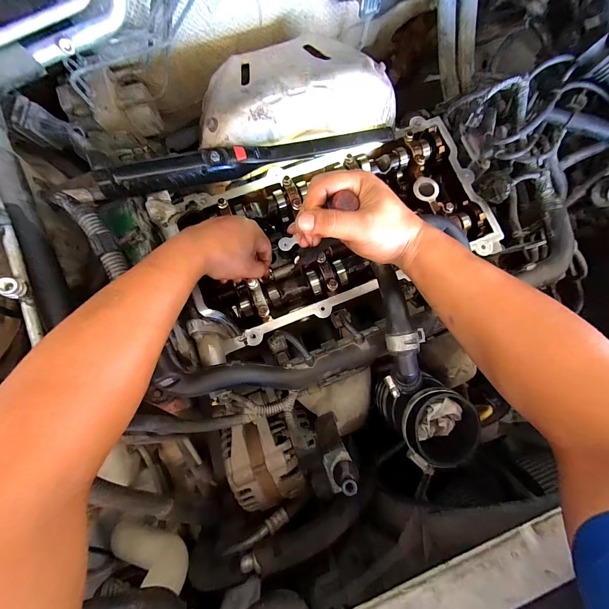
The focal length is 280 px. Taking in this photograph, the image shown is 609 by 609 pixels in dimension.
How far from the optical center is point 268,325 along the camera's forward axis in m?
0.369

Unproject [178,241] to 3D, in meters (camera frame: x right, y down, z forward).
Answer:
(-0.122, -0.061, 0.274)

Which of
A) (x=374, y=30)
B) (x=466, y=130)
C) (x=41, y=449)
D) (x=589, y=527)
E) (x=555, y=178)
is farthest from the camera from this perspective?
(x=374, y=30)

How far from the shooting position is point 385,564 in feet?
1.196

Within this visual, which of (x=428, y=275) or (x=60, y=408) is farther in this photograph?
(x=428, y=275)

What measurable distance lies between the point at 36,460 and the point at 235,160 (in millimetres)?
322

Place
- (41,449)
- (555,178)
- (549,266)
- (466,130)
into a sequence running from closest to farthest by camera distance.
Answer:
1. (41,449)
2. (549,266)
3. (555,178)
4. (466,130)

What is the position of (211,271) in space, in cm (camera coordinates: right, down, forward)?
(-10.1, -3.6, 30.7)

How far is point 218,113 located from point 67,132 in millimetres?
185

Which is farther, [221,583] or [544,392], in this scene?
[221,583]

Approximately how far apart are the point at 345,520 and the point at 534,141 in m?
0.551

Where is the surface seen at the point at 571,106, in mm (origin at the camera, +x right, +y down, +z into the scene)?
(352, -262, 373)

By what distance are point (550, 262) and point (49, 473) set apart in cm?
50.1

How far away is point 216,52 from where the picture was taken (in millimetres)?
442

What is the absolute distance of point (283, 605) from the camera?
0.272 meters

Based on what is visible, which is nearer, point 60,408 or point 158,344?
point 60,408

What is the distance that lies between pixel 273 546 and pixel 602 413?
1.212ft

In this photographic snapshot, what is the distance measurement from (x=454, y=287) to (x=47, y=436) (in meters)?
0.294

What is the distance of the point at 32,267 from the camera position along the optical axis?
0.903 ft

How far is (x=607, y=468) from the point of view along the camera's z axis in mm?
187

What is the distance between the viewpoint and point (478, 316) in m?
0.232

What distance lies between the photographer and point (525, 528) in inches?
10.08

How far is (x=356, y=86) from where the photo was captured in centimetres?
36.5
